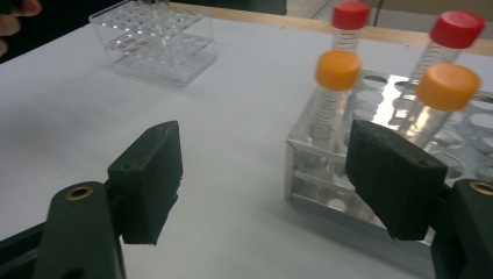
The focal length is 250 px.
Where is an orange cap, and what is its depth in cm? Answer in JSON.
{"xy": [340, 64], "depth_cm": 12.1}
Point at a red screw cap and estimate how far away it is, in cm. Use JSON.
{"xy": [459, 26], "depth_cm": 12.4}
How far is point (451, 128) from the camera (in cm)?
15.5
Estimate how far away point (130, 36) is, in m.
0.344
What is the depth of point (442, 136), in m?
0.152
